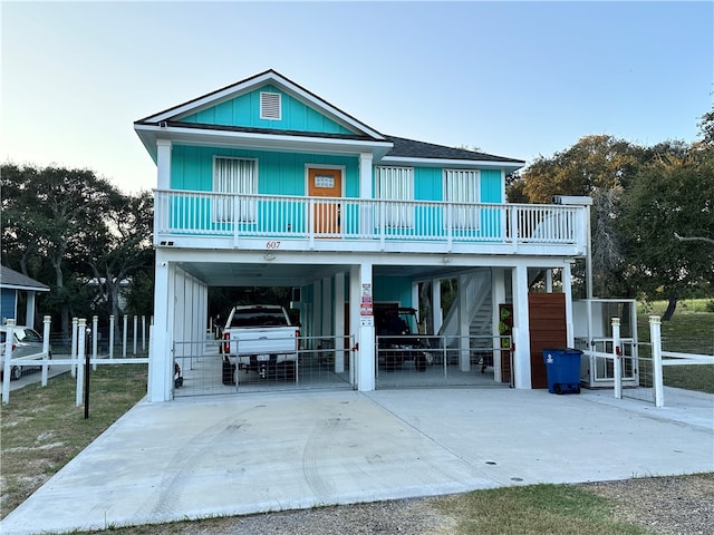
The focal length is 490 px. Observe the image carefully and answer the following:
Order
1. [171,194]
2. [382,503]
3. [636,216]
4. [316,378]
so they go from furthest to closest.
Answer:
[636,216] > [316,378] > [171,194] > [382,503]

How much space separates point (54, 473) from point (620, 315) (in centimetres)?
1237

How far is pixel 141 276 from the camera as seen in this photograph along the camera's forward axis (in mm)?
31875

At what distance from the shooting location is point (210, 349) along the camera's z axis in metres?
24.8

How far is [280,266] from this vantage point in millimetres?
14914

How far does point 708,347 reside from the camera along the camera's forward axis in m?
21.0

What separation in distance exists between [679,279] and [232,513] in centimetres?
2344

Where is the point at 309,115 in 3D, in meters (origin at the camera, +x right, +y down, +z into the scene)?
(-1.32, -4.26, 13.82)

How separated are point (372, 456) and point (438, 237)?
25.7 feet

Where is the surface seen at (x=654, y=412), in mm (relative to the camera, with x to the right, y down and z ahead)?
(5443, 2666, 9055)

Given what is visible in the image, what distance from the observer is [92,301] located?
2933cm

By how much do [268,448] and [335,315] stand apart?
8.30 m

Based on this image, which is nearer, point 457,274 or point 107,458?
point 107,458

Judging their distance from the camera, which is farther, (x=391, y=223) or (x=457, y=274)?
(x=457, y=274)

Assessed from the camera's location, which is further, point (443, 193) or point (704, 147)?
point (704, 147)

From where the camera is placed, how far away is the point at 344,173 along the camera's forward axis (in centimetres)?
1433

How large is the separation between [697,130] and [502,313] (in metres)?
18.7

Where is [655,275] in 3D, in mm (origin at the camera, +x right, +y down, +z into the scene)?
(13851, 388, 22953)

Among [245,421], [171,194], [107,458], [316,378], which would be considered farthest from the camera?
[316,378]

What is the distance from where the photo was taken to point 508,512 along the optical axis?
4434 mm

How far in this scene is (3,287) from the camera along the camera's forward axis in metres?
19.5

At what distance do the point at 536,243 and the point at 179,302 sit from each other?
9469mm

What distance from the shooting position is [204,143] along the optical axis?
42.7 feet
